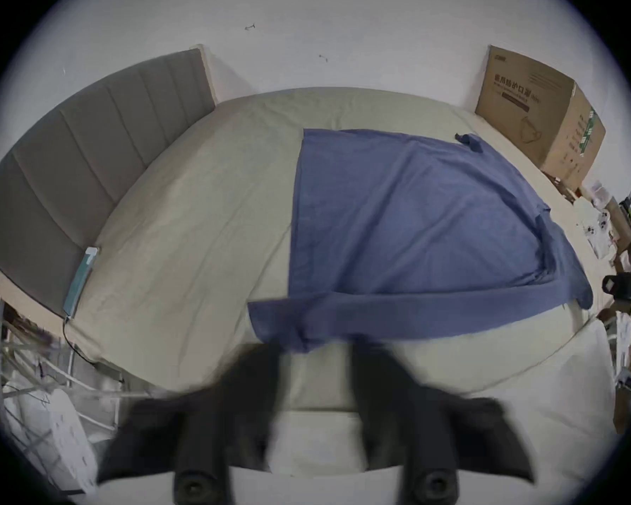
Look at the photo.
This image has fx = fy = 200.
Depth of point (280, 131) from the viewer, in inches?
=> 17.2 inches
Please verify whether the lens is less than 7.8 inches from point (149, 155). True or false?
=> False
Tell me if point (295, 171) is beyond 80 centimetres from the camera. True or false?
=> False
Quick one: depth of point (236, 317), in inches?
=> 7.5 inches
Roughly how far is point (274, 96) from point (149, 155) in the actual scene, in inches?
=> 22.6 inches
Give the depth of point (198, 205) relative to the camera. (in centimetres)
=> 29.7 centimetres
